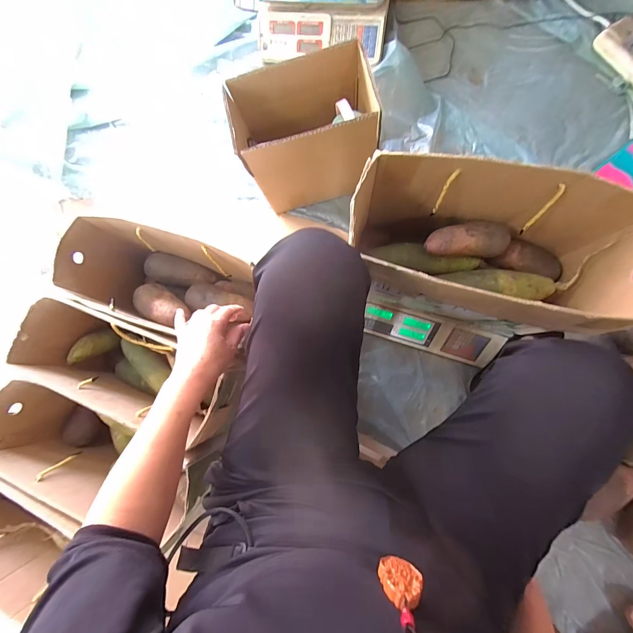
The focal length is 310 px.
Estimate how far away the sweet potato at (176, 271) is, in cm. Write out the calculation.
Edge pixels: (144, 261), (217, 281)
Physical size ≈ 16.8 cm
Size in pixels = √((217 - 144)² + (281 - 261)²) = 76 px
Depth = focal length × physical size / size in pixels = 310 × 16.8 / 76 = 68.5 cm
